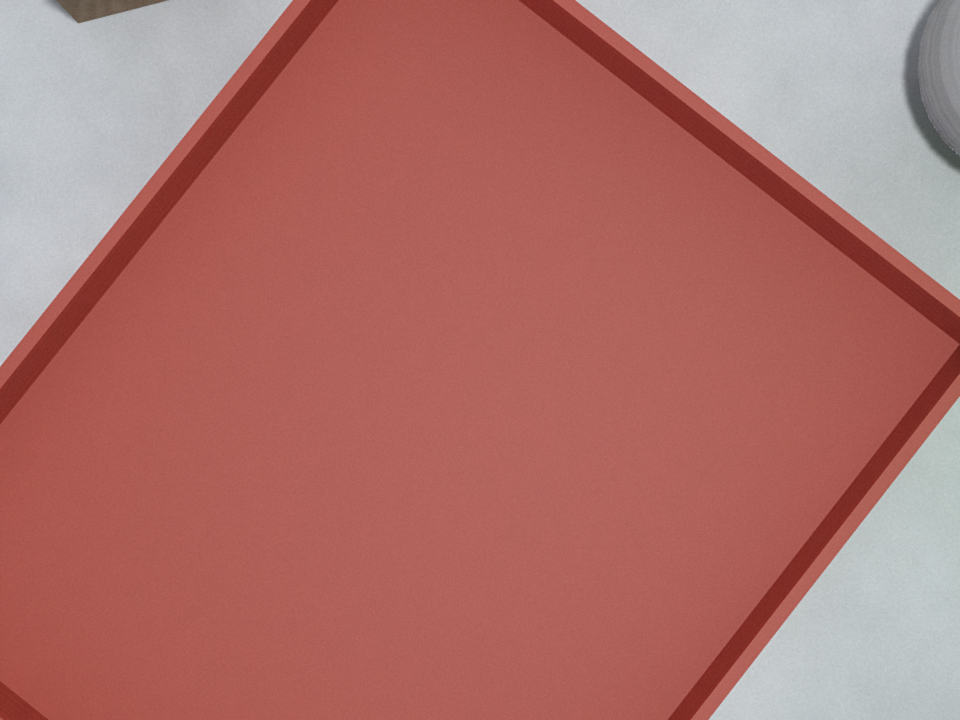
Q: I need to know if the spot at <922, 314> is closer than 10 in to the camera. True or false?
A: false
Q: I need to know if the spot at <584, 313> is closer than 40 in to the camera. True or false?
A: true
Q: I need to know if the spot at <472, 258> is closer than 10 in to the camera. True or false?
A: false
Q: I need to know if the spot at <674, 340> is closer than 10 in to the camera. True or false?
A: false
